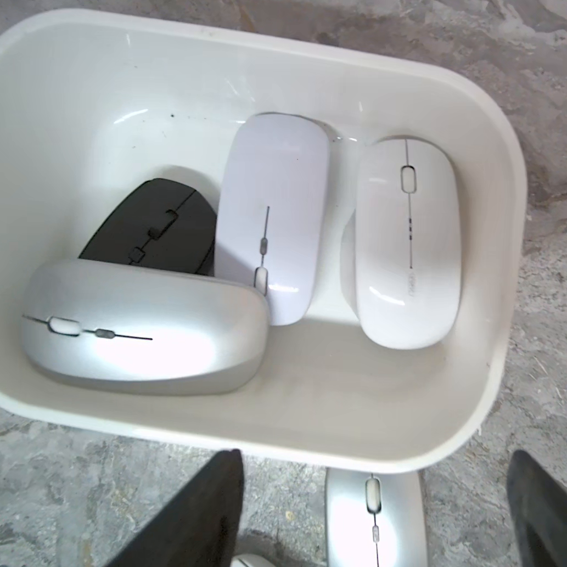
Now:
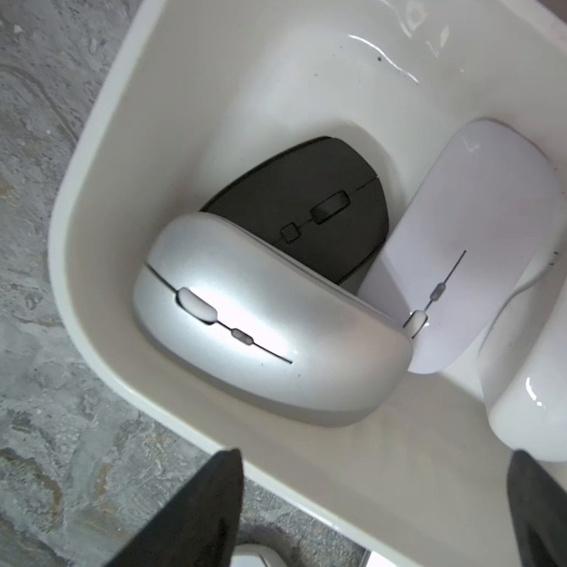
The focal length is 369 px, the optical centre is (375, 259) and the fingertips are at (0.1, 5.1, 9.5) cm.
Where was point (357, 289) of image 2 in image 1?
[215, 278]
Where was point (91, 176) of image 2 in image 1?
out of view
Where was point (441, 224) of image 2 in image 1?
[245, 197]
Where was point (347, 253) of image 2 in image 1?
[191, 252]
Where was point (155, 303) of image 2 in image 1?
[38, 342]
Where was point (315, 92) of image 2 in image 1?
[137, 157]
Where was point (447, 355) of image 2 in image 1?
[304, 298]
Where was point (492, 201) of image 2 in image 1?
[275, 164]
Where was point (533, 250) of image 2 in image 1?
[325, 184]
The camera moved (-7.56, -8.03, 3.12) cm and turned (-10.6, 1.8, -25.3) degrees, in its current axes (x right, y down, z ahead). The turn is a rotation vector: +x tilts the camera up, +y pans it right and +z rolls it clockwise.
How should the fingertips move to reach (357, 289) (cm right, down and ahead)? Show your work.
In image 1: (215, 278)
Lens distortion: small
With the camera's turn undone = (215, 278) rotated by (10.6, -1.8, 25.3) degrees = (220, 135)
Disparity in y = 135 − 289 = -154 px
Pixels from centre = 135 − 259 = -124 px
Depth = (focal length × move down − pixels from centre × move ahead) ÷ disparity = (369 × (-8.03) − (-124) × 3.12) ÷ (-154) = (-2963.07 − (-386.88)) ÷ (-154) = -2576.19 ÷ (-154) = 16.7 cm
Right of the camera = (x − centre x) × depth ÷ focal length = (357 − 375) × 16.7 ÷ 369 = -0.8 cm
Down from the camera = (y − centre y) × depth ÷ focal length = (289 − 259) × 16.7 ÷ 369 = 1.4 cm
Offset = (right, down, depth) − fingertips = (-0.8, 1.4, 16.7) − (0.1, 5.1, 9.5) = (-0.9, -3.7, 7.2) cm
Would closing now pinch that exact spot? no
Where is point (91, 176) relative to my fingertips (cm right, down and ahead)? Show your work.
In image 1: out of view, so can't triangulate
Estimated depth ≈ 11.2 cm
Right of the camera = (x − centre x) × depth ÷ focal length = (91 − 375) × 11.2 ÷ 369 = -8.6 cm
Down from the camera = (y − centre y) × depth ÷ focal length = (176 − 259) × 11.2 ÷ 369 = -2.5 cm
Offset = (right, down, depth) − fingertips = (-8.6, -2.5, 11.2) − (0.1, 5.1, 9.5) = (-8.7, -7.6, 1.7) cm
Would closing now pinch that exact spot? no
